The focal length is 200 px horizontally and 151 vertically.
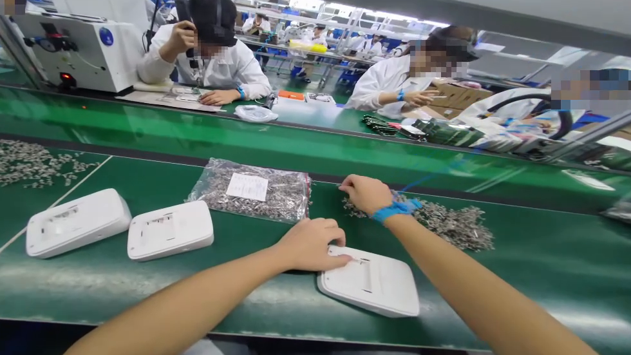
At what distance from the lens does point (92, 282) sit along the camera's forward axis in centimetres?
22.7

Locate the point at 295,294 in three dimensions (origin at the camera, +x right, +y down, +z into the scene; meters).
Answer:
(-0.034, 0.228, 0.329)

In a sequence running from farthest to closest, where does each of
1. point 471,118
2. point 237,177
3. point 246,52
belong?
point 471,118, point 246,52, point 237,177

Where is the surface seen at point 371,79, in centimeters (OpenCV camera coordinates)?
(28.5, -68.2, 112.2)

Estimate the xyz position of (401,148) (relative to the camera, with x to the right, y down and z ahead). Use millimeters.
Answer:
(443, -220, 1254)

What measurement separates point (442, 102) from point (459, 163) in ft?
8.467

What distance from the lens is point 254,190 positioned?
0.408 metres

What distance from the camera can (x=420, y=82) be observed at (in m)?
1.245

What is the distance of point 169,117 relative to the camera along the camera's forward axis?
0.828m

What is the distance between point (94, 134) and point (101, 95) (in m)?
0.265

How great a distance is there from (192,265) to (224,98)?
77.3 centimetres

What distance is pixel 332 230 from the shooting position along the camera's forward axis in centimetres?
36.3

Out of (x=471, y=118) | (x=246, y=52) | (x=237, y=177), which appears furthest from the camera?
(x=471, y=118)

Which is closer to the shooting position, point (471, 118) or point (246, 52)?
point (246, 52)

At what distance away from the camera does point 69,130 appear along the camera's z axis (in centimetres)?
59.7

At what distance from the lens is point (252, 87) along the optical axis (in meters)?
0.817

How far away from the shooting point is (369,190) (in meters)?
0.420

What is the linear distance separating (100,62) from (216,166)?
636mm

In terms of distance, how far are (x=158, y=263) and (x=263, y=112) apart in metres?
0.687

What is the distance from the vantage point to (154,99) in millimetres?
630

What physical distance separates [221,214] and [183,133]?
79.8 centimetres

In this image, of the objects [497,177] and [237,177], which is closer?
[237,177]
